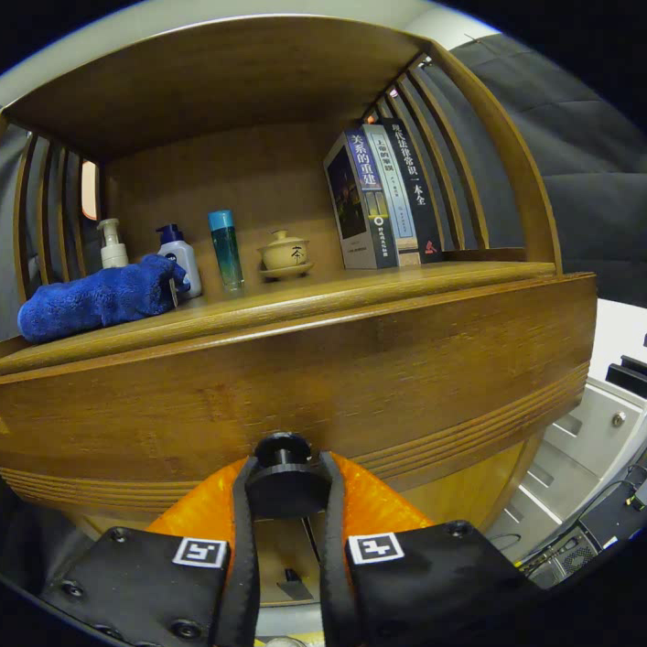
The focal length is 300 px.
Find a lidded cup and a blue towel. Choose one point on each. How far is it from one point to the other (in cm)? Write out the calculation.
Lidded cup: pixel (284, 251), depth ~ 42.6 cm
Blue towel: pixel (98, 297), depth ~ 22.7 cm
Difference across the image ~ 19.6 cm
Depth difference = 42.6 - 22.7 = 19.9 cm
Total distance = sqrt(difference across the image**2 + depth difference**2) = sqrt(19.6**2 + 19.9**2) = 27.9 cm
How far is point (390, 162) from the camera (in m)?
0.320
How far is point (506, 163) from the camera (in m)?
0.175
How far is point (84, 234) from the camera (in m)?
0.371
